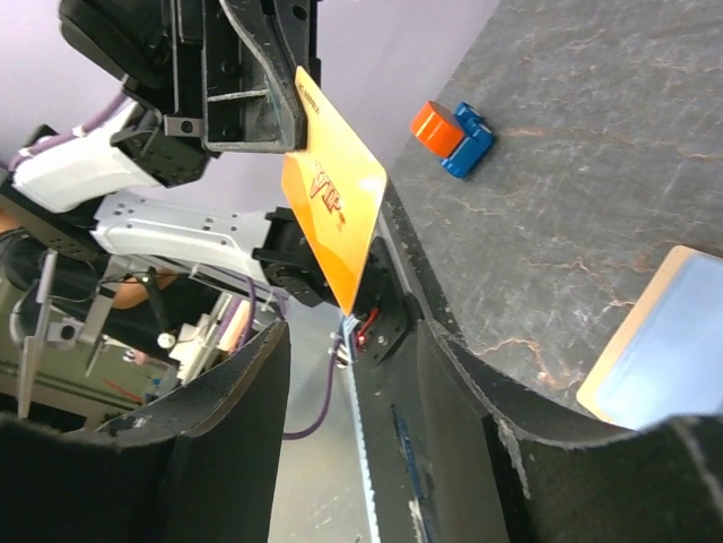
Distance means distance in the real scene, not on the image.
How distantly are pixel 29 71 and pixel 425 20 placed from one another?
54.8cm

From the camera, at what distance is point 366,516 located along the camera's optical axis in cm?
42.2

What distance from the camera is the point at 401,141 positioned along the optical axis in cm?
77.8

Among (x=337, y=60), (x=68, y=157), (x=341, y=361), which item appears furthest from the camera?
(x=337, y=60)

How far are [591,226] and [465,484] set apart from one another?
0.980ft

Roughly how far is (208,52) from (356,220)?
0.14m

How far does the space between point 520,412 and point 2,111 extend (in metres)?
0.84

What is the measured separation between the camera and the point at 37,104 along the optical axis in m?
0.68

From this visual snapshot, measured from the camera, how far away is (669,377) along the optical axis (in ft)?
0.78

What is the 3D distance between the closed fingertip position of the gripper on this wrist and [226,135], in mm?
135

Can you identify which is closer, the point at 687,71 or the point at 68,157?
the point at 687,71

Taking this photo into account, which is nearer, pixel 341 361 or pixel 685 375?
pixel 685 375

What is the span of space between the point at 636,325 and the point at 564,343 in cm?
5.5

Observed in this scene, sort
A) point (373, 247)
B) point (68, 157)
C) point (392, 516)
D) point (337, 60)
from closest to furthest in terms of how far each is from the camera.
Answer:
point (392, 516) → point (68, 157) → point (373, 247) → point (337, 60)

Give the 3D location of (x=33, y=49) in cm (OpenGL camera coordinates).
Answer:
(-43.7, 29.6, -64.1)

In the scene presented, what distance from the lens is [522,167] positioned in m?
0.44

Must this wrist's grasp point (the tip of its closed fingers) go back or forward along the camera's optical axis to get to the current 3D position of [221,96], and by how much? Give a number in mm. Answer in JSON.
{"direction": "forward", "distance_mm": 76}

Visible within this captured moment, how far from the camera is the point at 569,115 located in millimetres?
410

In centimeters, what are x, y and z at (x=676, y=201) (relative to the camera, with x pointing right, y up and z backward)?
(18.6, 4.1, -28.8)

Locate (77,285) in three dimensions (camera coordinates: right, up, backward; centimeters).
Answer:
(-50.5, -2.5, -85.8)

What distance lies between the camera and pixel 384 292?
0.56m

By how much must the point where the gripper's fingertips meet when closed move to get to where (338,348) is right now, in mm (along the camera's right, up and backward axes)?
(-27, -80, -468)

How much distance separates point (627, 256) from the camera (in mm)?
302

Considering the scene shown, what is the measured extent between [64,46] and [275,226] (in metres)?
0.41

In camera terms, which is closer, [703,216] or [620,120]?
[703,216]

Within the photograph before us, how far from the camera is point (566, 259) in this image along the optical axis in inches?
13.66

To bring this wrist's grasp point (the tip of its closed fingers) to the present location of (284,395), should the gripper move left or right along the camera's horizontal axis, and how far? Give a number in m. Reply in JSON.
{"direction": "left", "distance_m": 0.019}
